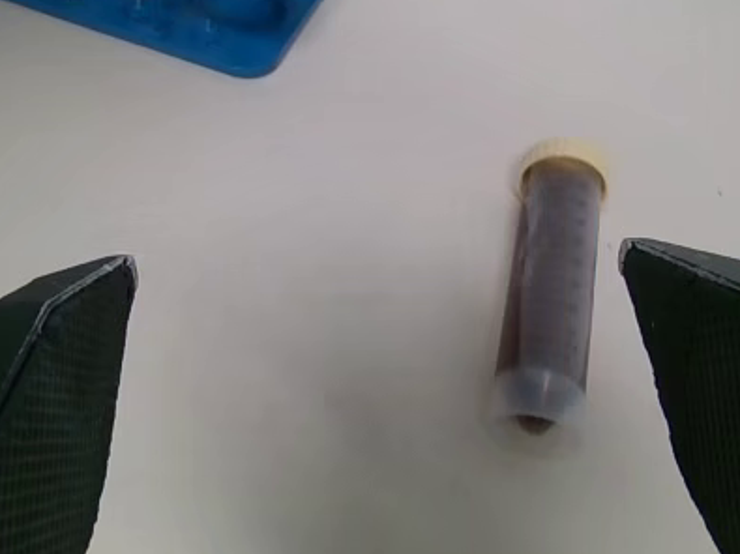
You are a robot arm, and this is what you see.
1. Point to a brown tube, then give the depth in m.
<549, 294>, 0.228m
